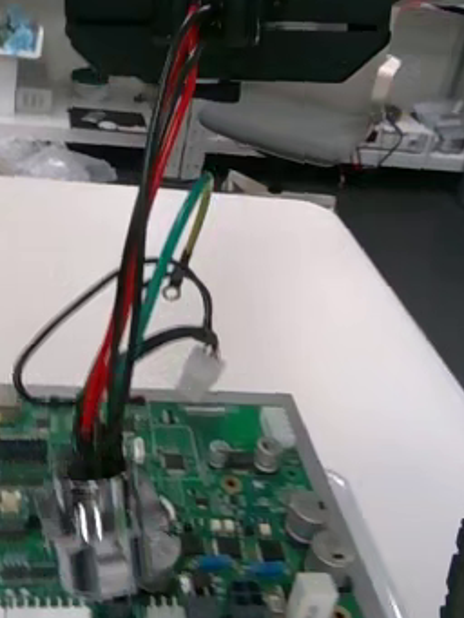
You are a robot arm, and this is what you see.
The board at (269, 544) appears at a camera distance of 33 cm.
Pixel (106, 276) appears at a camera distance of 76 cm.
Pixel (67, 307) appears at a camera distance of 70 cm.
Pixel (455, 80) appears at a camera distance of 326 cm.
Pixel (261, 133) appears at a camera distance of 203 cm.
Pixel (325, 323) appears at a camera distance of 78 cm.
